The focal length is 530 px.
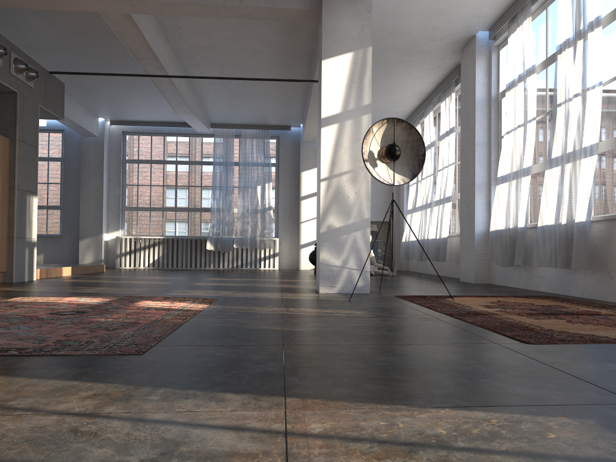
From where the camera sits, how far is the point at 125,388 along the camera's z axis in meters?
1.79

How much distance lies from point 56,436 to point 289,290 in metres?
5.24

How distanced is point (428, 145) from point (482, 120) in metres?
3.51

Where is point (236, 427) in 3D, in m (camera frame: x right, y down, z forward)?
(-0.25, 0.49, 1.40)

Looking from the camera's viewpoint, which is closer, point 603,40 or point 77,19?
point 603,40

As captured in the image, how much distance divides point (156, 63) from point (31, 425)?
8168 millimetres

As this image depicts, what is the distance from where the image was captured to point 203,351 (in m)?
2.48

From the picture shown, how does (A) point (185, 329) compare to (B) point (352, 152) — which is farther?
(B) point (352, 152)

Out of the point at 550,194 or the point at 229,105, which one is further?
the point at 229,105

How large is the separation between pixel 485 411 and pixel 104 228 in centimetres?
1434

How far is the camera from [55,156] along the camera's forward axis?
47.2 ft

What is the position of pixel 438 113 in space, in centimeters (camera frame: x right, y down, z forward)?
(245, -293, 1207)

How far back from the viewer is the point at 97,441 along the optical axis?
4.22ft

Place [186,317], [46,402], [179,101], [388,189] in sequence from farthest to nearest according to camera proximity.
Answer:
[388,189]
[179,101]
[186,317]
[46,402]

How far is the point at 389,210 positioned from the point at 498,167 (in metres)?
7.45

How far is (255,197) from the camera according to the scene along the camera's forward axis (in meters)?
14.6

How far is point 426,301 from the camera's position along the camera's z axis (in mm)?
5152

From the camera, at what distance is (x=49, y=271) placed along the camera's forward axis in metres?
9.03

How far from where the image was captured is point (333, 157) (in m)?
6.15

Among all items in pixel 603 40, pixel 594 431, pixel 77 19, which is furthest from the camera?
pixel 77 19

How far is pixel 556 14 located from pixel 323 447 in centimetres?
698

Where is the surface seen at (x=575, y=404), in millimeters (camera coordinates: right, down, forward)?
(758, 501, 1649)

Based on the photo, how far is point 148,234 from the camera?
14594 mm
